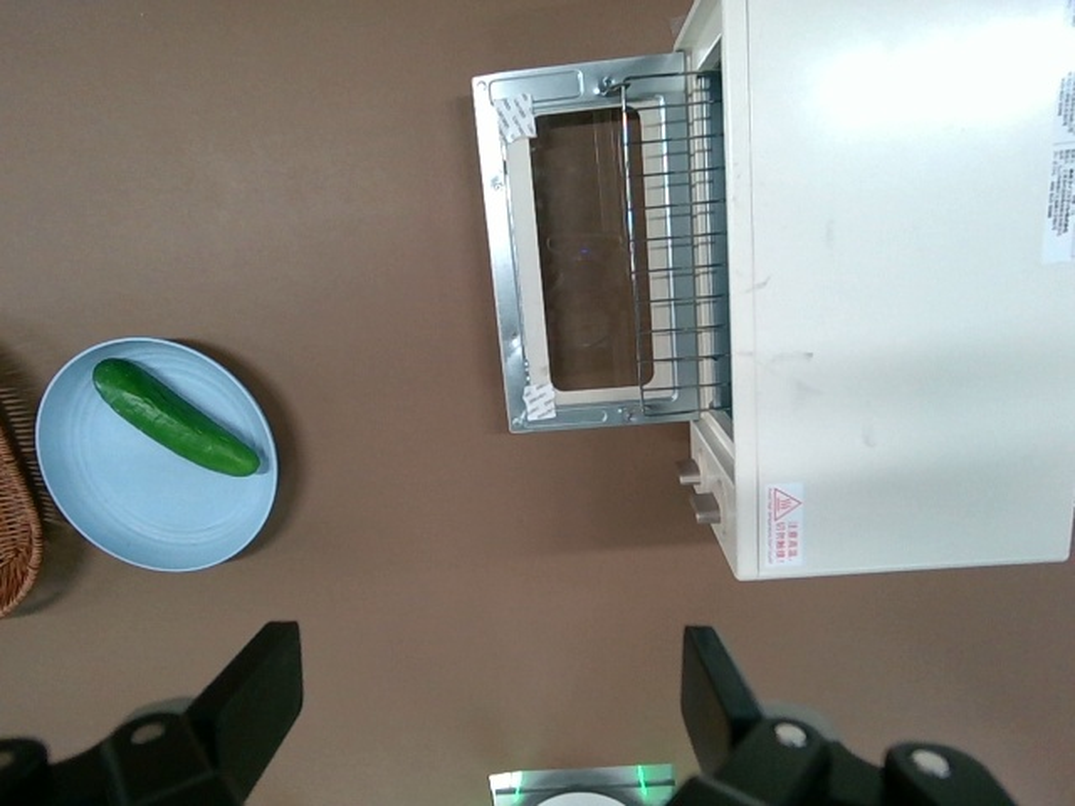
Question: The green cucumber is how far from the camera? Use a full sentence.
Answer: The range from the camera to the green cucumber is 56.6 centimeters.

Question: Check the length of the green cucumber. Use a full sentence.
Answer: The longest visible dimension of the green cucumber is 16.2 centimeters.

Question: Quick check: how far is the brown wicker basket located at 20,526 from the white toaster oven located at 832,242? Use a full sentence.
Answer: Measured point to point, the brown wicker basket located at 20,526 and the white toaster oven located at 832,242 are 74.1 centimeters apart.

